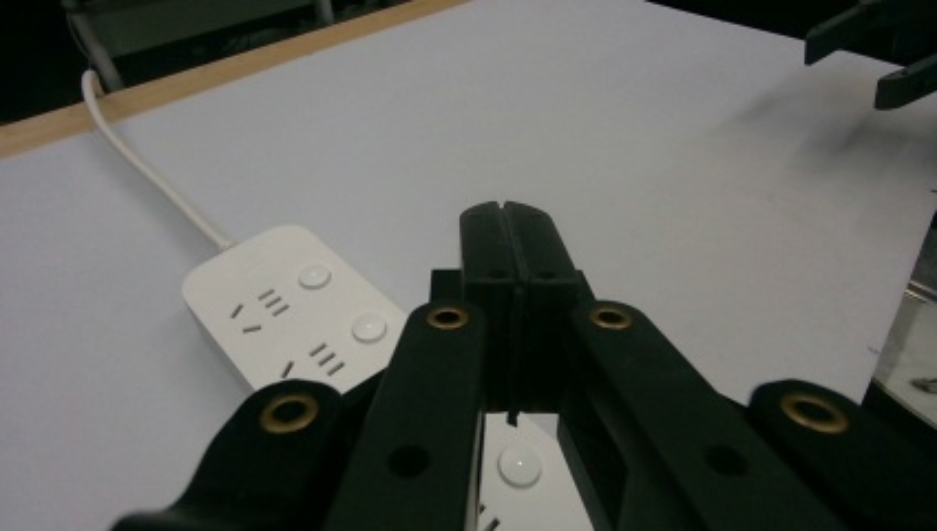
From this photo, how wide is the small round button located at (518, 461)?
1.4 cm
